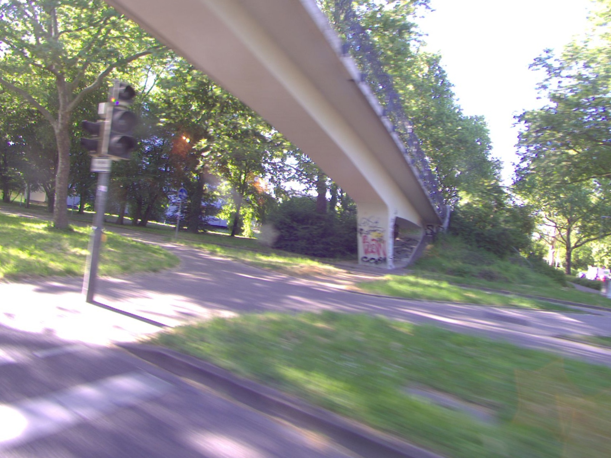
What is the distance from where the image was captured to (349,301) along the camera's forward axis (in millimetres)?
9154

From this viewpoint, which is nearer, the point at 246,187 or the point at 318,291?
the point at 318,291

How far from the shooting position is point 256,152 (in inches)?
958

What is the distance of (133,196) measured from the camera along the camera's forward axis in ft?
94.2

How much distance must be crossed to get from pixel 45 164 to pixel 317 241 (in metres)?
28.7

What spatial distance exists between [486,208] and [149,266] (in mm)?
22591

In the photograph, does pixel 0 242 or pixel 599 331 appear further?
pixel 0 242

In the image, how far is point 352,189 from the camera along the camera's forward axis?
52.3 feet

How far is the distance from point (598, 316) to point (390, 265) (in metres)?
8.80

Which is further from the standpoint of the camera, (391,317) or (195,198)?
(195,198)

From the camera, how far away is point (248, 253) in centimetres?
1872

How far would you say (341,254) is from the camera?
78.8ft

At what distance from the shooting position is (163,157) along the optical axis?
1217 inches

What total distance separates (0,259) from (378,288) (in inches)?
361

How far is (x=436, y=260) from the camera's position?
21.0 m

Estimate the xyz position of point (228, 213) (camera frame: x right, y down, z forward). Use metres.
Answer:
(-6.95, -1.32, 34.47)

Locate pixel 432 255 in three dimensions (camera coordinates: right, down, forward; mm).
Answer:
(7865, 1557, 23188)

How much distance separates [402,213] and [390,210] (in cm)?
255

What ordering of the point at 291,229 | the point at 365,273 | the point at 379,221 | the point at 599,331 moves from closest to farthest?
the point at 599,331
the point at 365,273
the point at 379,221
the point at 291,229

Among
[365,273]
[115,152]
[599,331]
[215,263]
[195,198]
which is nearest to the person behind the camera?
[115,152]

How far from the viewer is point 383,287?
1113 centimetres

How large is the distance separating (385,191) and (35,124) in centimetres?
2999

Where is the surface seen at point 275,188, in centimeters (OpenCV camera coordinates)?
(-273, -351, 3424)
